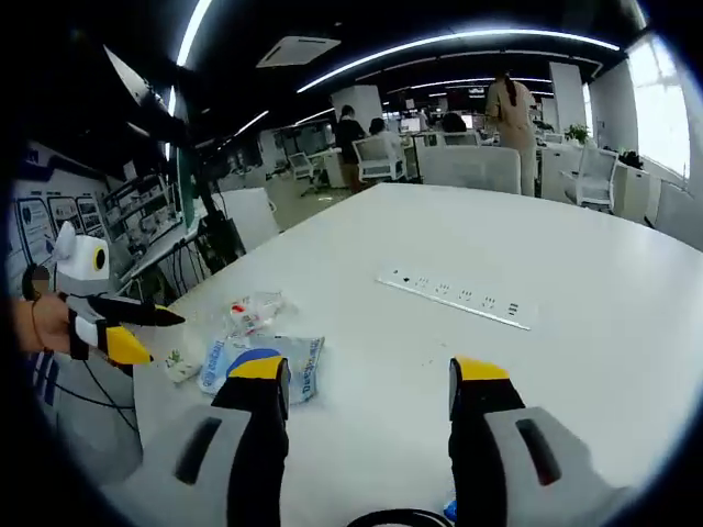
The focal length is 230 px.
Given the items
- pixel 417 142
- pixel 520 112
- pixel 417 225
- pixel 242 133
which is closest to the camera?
pixel 417 225

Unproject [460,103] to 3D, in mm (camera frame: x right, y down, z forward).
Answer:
(1328, -2091, 2460)

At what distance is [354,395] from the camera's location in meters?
0.244

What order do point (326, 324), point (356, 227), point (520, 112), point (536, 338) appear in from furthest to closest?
point (520, 112) > point (356, 227) > point (326, 324) > point (536, 338)

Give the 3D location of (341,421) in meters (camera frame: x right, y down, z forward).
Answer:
(-0.026, 0.189, 0.216)

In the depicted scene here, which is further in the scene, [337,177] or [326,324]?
[337,177]

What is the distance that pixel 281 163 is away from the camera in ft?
15.452

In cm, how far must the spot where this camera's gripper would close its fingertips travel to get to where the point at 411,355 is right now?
17.9

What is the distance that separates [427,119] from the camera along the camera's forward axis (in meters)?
3.098

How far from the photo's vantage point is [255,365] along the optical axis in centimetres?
8.8

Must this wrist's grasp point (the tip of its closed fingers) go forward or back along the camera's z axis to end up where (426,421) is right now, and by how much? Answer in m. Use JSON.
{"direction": "forward", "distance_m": 0.070}

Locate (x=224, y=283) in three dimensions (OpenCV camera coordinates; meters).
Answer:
(-0.376, 0.074, 0.545)

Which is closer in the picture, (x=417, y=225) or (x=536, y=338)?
(x=536, y=338)

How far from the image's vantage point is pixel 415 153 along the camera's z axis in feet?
11.471

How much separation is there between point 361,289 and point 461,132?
2375mm

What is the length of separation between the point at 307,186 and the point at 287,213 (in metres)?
1.176

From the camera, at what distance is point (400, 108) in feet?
9.754

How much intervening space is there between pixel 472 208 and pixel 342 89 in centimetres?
521.6

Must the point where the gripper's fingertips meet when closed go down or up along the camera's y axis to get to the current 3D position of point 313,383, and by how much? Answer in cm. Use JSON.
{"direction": "down", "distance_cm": 9.6}

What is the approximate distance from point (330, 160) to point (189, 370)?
4.450 meters

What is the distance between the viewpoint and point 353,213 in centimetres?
79.2

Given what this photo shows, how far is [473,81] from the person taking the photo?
3.447 meters

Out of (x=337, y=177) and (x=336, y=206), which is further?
(x=337, y=177)

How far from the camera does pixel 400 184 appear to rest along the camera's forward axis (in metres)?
1.014

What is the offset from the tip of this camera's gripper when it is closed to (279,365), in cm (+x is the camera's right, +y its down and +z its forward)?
(-5.0, -0.6, -3.5)

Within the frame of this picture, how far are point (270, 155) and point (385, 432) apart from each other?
5399 millimetres

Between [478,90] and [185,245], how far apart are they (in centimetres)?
346.3
